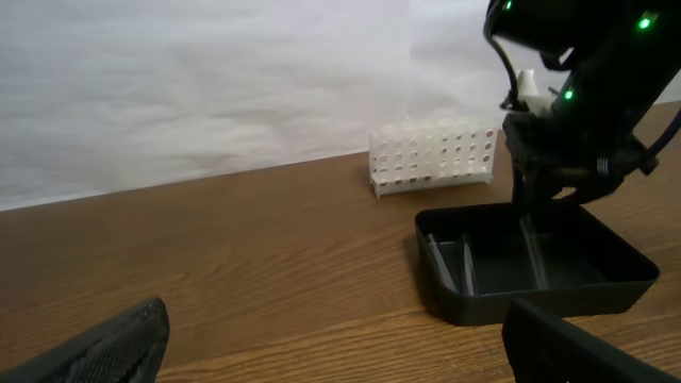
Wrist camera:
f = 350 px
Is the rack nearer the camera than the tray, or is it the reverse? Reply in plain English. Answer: The tray is closer to the camera.
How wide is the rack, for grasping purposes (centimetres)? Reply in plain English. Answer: About 9.9 centimeters, judging by the image.
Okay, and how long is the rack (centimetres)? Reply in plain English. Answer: It measures roughly 18.6 centimeters.
